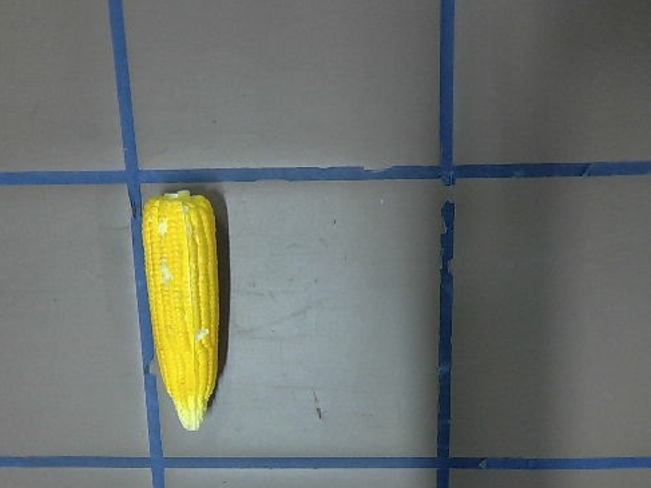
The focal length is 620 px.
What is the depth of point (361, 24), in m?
0.444
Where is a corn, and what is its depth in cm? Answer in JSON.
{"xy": [181, 257], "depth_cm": 43.9}
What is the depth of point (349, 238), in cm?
47.8
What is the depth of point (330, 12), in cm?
44.3
